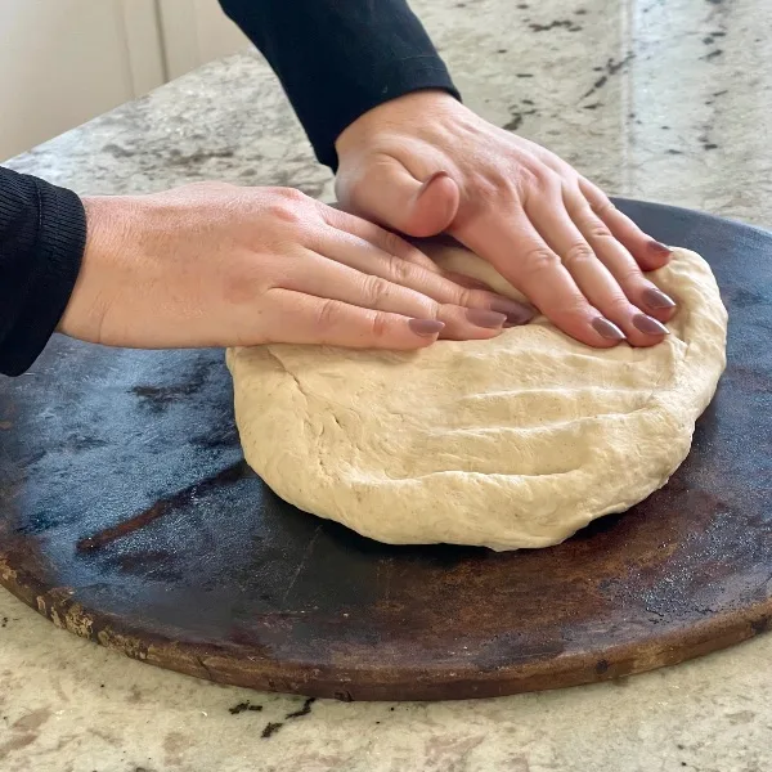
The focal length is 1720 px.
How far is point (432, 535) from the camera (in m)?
0.68
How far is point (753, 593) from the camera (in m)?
0.65
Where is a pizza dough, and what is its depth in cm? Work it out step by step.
Position in the image: (483, 423)
Edge pixels: (247, 454), (714, 389)
Apparent size = √((714 − 247)² + (454 − 389)²) = 472 px
Real size ≈ 19.5 cm
Distance = focal length × real size ÷ apparent size = 1720 × 19.5 ÷ 472 = 71.1 cm
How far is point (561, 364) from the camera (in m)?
0.73
